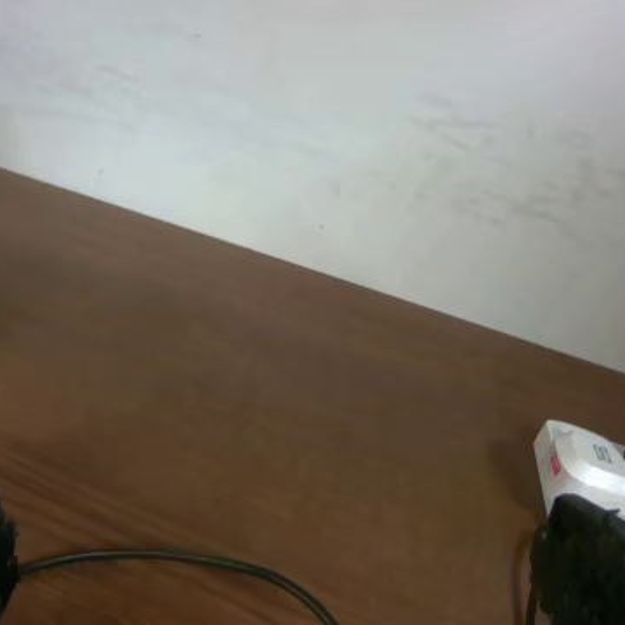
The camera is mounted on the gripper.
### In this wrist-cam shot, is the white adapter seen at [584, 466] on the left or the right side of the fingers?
Right.

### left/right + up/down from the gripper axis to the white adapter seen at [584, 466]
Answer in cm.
Right: 18.1 centimeters, down: 15.3 centimeters.

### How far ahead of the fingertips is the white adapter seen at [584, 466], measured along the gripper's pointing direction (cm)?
19.7 centimeters.

